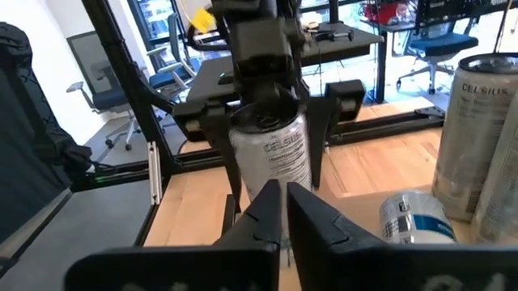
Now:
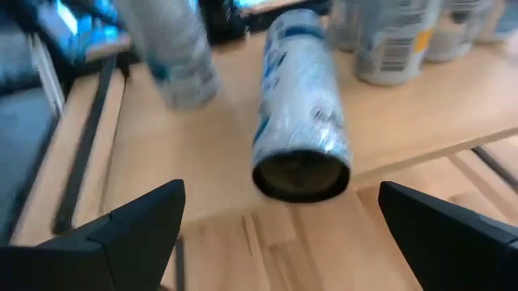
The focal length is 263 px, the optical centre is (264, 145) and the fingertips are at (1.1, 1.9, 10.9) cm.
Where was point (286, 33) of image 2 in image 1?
[415, 223]
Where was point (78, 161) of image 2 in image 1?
out of view
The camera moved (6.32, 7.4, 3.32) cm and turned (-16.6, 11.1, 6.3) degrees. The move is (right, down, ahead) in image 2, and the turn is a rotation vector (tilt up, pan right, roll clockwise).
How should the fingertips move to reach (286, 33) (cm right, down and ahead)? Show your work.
Same point in image 1: (415, 223)
Lens distortion: small
Corrected for the turn = (415, 223) rotated by (16.6, -11.1, -6.3) degrees = (352, 129)
Parallax in y = 129 − 33 = 96 px
Pixels from centre = 129 − 145 = -16 px
Depth = (focal length × move down − pixels from centre × move ahead) ÷ parallax = (263 × 7.4 − (-16) × 3.32) ÷ 96 = (1946.2 − (-53.12)) ÷ 96 = 1999.32 ÷ 96 = 20.8 cm
Right of the camera = (x − centre x) × depth ÷ focal length = (286 − 264) × 20.8 ÷ 263 = 1.7 cm
Down from the camera = (y − centre y) × depth ÷ focal length = (33 − 145) × 20.8 ÷ 263 = -8.9 cm
Offset = (right, down, depth) − fingertips = (1.7, -8.9, 20.8) − (1.1, 1.9, 10.9) = (0.6, -10.8, 9.9) cm
Between the fingers? no
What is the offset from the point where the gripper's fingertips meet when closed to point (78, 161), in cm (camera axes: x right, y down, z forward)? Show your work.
Same point in image 1: out of view, so can't triangulate
Estimated depth ≈ 17.3 cm
Right of the camera ≈ -12.4 cm
Down from the camera ≈ 1.1 cm
Offset = (right, down, depth) − fingertips = (-12.4, 1.1, 17.3) − (1.1, 1.9, 10.9) = (-13.5, -0.8, 6.4) cm
Between the fingers? no
